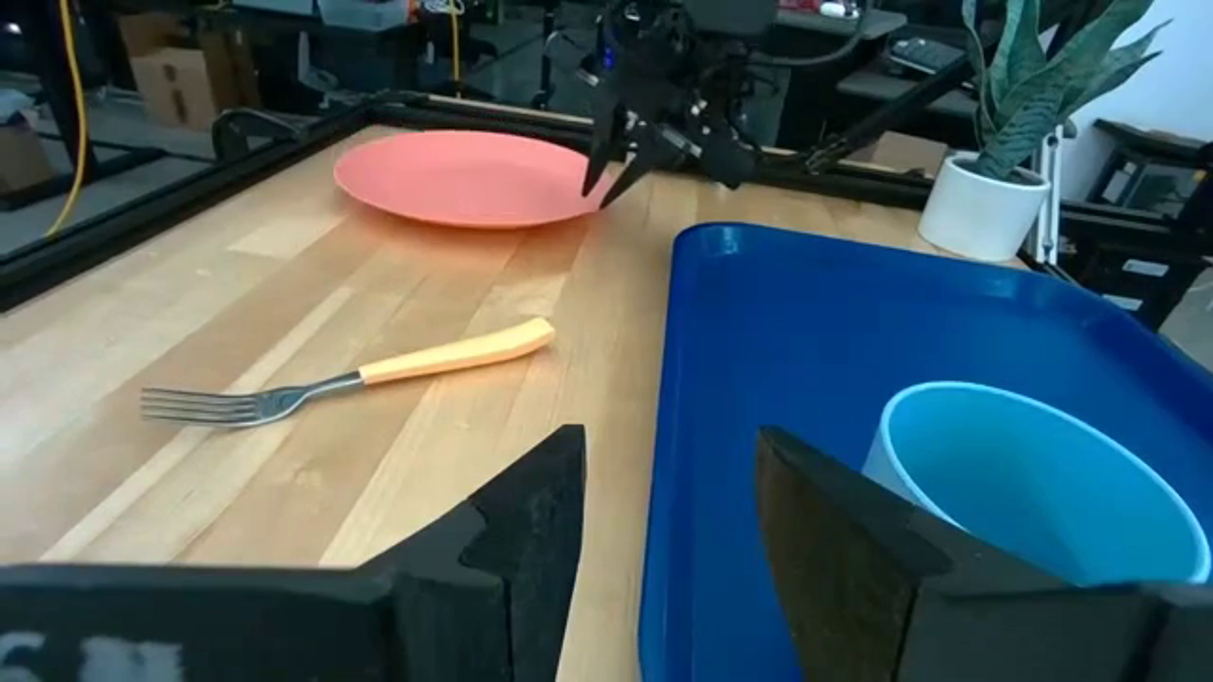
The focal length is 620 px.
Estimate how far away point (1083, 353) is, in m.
0.447
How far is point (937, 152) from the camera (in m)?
1.007
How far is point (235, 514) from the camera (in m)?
0.246
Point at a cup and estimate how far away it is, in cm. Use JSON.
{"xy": [982, 455], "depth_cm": 20.2}
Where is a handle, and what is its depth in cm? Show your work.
Pixel: (506, 343)
Endpoints: (365, 381), (554, 330)
Apparent span = √((554 − 365)² + (381 − 330)²) = 196 px
Physical span ≈ 10.8 cm
Distance from the camera = focal length × physical span / apparent span = 620 × 10.8 / 196 = 34.2 cm
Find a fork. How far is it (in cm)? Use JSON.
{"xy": [196, 408], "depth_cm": 29.3}
